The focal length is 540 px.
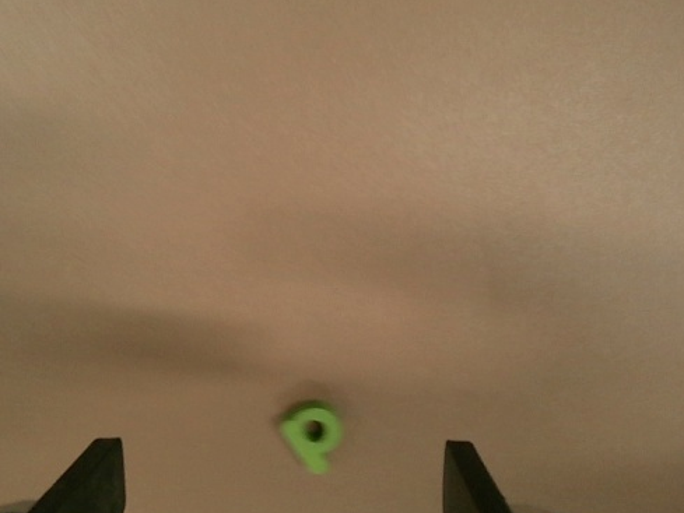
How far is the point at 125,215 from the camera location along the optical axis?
0.224 metres

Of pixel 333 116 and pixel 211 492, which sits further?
pixel 211 492

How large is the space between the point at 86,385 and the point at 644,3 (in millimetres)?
296

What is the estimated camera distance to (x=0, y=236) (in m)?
0.218

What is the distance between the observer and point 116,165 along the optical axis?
0.220 metres

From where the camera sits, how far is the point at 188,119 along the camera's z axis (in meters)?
0.220

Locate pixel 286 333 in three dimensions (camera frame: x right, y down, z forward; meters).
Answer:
(-0.026, 0.035, 0.246)

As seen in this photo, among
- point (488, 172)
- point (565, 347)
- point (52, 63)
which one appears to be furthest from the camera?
point (565, 347)

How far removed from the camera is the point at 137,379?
24.0 centimetres

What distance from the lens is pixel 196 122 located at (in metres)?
0.221

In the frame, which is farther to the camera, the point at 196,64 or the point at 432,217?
the point at 432,217

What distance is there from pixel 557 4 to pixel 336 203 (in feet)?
0.412

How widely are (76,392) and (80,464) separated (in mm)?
122

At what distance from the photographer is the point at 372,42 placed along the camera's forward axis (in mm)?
226

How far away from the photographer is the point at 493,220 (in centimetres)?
25.0

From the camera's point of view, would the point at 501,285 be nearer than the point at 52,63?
No

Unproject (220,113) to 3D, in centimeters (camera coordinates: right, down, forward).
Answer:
(-5.0, -5.9, 22.2)

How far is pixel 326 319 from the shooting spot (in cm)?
24.7

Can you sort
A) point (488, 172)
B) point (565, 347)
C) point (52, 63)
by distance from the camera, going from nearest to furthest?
point (52, 63) < point (488, 172) < point (565, 347)

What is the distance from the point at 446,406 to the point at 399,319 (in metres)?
0.052

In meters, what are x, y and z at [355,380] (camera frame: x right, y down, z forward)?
(0.006, 0.059, 0.256)

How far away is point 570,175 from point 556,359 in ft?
0.295

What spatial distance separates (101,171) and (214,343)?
88 mm
